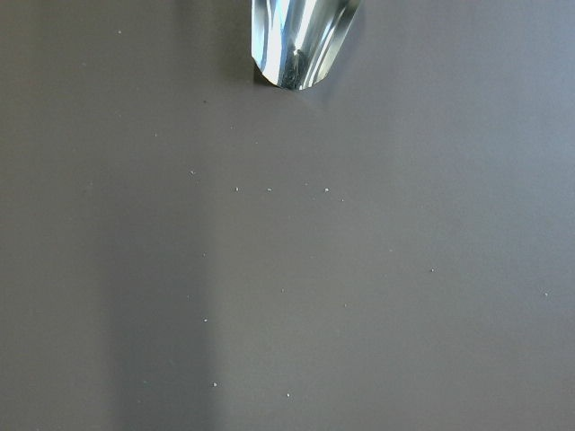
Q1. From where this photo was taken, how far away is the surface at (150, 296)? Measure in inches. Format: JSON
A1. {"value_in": 14.5}

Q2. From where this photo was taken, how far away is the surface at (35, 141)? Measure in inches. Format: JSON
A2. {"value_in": 14.4}

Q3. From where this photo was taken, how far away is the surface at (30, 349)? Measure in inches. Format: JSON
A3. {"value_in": 14.3}

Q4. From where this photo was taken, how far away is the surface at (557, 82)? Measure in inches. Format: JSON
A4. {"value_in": 15.1}

